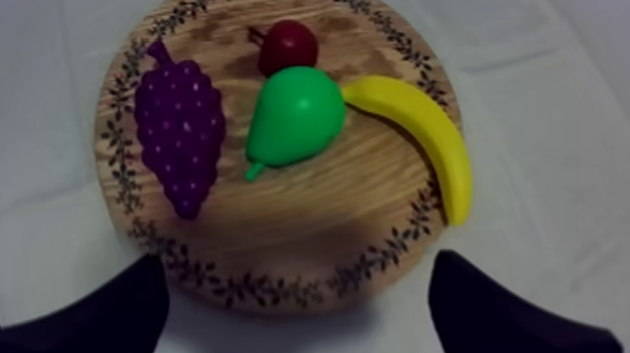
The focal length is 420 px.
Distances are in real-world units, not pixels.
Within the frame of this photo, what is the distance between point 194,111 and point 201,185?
51mm

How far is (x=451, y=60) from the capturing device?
37.9 centimetres

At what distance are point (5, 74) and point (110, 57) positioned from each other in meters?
0.109

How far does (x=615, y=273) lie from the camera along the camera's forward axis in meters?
0.349

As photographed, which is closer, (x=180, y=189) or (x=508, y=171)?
(x=180, y=189)

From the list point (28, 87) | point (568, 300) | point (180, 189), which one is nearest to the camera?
point (180, 189)

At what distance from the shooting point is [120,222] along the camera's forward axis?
274 millimetres

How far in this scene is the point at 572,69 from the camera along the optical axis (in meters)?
0.414

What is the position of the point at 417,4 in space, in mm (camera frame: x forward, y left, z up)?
(393, -105, 176)

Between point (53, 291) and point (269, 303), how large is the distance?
0.544 feet

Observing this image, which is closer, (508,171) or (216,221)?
(216,221)

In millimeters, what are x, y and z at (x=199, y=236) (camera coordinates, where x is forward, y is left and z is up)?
(284, 81, -42)

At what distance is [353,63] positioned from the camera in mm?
356

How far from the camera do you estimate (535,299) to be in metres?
0.324

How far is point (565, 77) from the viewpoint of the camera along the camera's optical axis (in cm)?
40.6

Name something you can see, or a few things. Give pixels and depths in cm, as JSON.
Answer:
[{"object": "pear", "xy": [295, 117], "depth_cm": 27.7}, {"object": "board", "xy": [372, 229], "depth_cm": 30.9}]

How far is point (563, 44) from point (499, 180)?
0.734ft

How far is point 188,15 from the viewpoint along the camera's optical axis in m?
0.336
